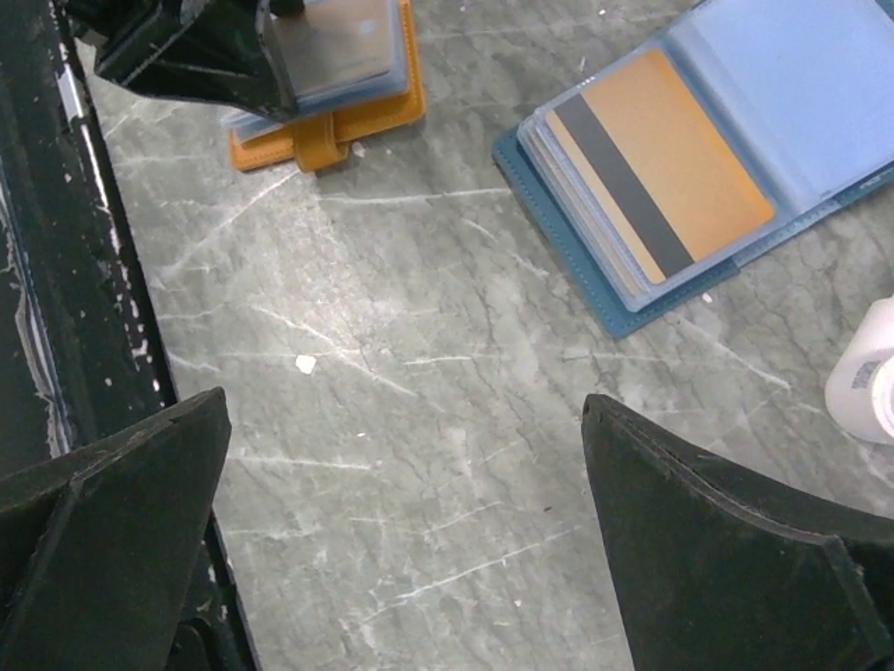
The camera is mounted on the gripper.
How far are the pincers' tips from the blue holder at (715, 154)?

Measured from the fingertips, the blue holder at (715, 154) is 176 mm away.

